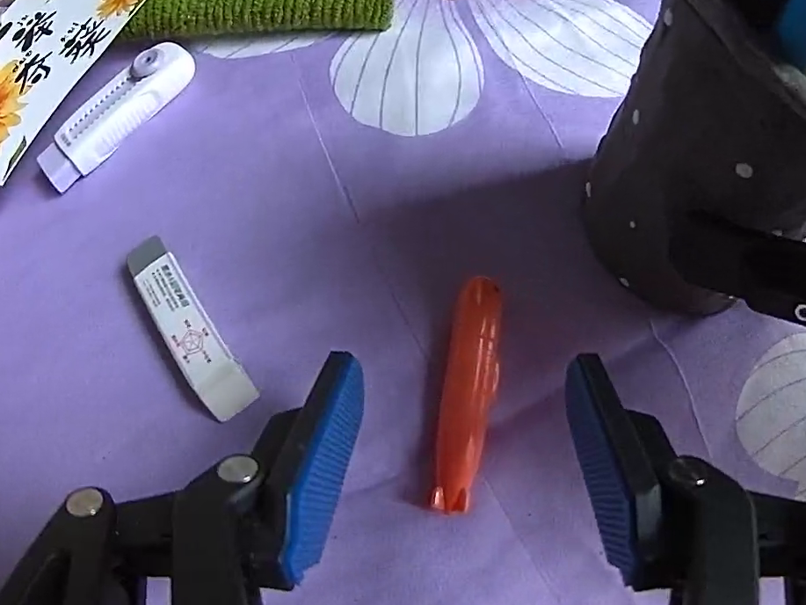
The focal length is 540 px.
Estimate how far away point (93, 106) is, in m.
0.176
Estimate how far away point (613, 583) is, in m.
0.125
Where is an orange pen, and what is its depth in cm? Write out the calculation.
Position in the image: (468, 396)
Edge pixels: (441, 391), (495, 399)
Apparent span = sqrt((495 - 441)**2 + (399 - 391)**2) = 55 px
True span ~ 1.5 cm
Distance from the camera = focal length * true span / apparent span = 540 * 1.5 / 55 = 14.7 cm
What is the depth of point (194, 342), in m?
0.141
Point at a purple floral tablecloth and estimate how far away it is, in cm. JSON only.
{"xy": [296, 202], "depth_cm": 17.7}
